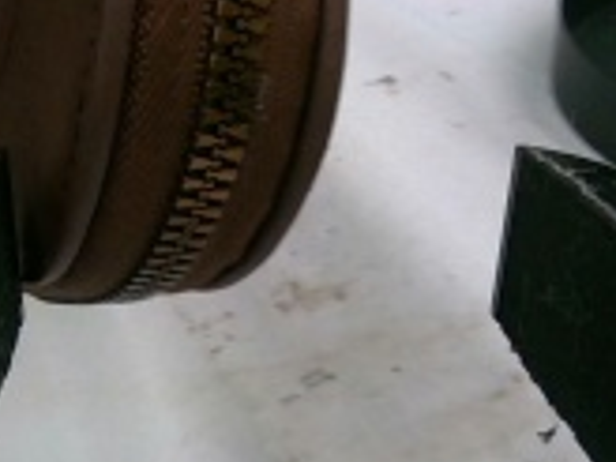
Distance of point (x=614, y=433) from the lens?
9.5 cm.
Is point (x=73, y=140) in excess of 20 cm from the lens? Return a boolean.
False
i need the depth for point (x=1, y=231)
10.6 cm.
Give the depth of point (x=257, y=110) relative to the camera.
11.4 cm.
